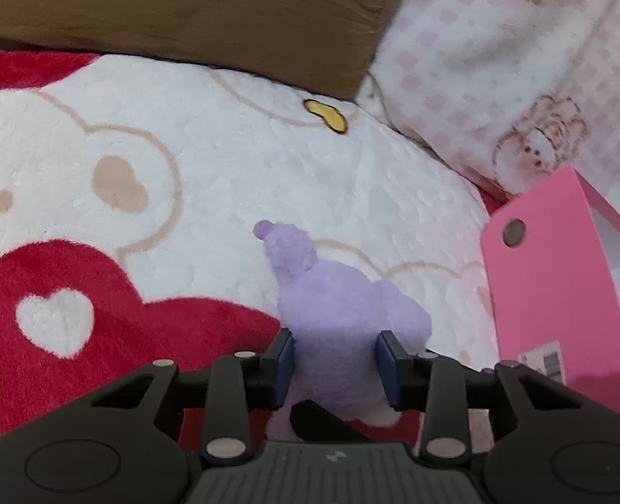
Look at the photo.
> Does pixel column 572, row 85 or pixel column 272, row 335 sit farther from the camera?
Pixel column 572, row 85
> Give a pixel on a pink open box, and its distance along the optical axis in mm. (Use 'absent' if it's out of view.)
column 555, row 293, 240 millimetres
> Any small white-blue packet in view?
No
